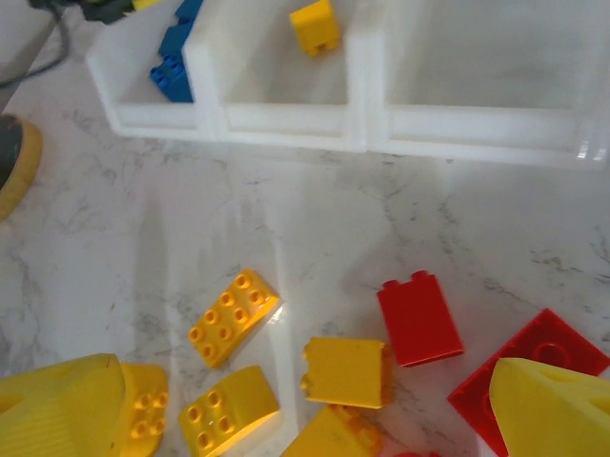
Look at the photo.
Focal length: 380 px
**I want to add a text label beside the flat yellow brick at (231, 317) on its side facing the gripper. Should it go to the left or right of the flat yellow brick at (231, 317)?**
right

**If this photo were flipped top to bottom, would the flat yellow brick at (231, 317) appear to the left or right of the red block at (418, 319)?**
left

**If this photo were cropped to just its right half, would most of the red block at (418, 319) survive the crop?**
yes

